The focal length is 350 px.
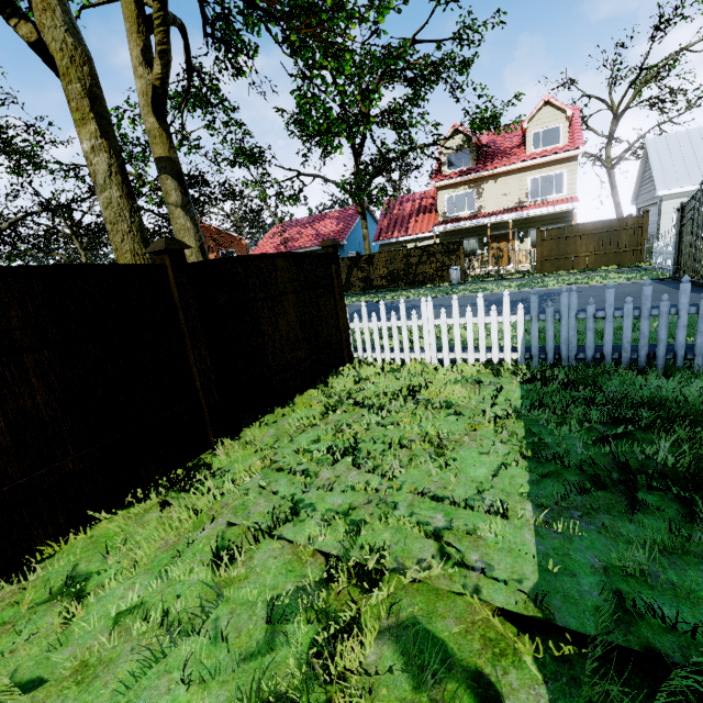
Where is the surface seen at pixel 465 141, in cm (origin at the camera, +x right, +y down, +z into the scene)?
(715, -1322, 2209)

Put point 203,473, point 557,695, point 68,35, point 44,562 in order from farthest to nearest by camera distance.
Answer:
point 68,35 > point 203,473 > point 44,562 > point 557,695

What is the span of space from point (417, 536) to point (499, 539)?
0.50 meters

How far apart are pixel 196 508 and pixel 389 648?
192 centimetres

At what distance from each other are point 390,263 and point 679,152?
16798mm

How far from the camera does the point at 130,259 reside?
4961 mm

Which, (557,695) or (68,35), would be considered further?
(68,35)

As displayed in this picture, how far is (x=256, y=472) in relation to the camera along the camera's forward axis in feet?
10.8

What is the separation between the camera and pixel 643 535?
81.9 inches

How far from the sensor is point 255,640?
1776mm

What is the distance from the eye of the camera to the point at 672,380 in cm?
419

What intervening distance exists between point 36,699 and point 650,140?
3039cm

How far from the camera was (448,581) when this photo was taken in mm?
1944

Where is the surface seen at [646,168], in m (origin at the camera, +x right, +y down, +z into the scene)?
(18.35, -11.38, 21.88)

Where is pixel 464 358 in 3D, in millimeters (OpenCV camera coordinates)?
(1891, 120, 5902)

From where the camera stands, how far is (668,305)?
439 cm

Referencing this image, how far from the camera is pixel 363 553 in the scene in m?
2.12

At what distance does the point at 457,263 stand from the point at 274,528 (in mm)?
20390

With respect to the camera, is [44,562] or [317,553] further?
[44,562]

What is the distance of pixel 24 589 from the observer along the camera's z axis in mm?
2291

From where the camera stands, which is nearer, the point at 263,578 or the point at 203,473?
the point at 263,578

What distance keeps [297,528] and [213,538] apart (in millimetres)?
626

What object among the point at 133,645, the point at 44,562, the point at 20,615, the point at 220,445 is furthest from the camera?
the point at 220,445
